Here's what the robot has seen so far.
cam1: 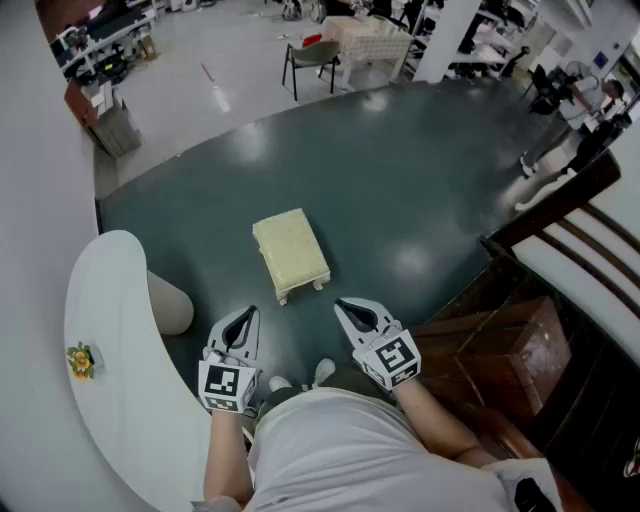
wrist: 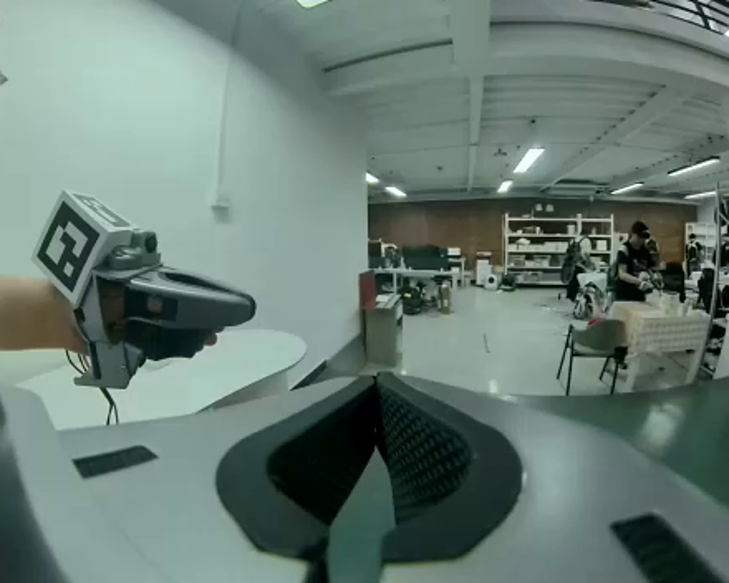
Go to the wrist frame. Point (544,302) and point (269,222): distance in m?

A straight line from point (544,302) to point (269,222) would be 5.52 m long.

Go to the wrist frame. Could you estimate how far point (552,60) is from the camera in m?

Looking through the camera, point (552,60) is about 1.03 m away.

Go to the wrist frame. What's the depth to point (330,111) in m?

The camera's distance to point (330,111) comes out to 1.87 m.

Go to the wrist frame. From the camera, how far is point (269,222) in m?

Along the camera's viewing axis, point (269,222) is 1.44 m out.

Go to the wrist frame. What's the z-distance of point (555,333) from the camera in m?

Point (555,333) is at a depth of 3.15 m.

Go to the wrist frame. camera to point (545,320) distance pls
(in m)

The camera is separated from point (545,320) by 3.71 m.

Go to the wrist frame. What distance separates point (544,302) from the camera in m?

The photo places point (544,302) at a depth of 4.67 m.

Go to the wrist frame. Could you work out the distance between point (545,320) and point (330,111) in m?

The direct distance between point (545,320) and point (330,111) works out to 4.43 m.

